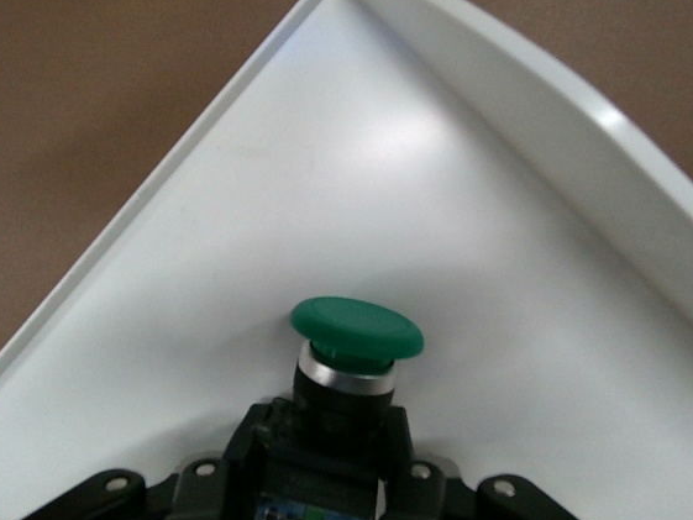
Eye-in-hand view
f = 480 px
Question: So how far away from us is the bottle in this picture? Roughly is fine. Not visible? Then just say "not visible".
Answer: not visible

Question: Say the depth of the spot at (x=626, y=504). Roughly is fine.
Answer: 16 centimeters

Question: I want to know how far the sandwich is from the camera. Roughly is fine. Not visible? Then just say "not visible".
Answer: not visible

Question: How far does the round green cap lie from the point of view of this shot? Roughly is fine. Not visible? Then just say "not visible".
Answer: 15 centimeters

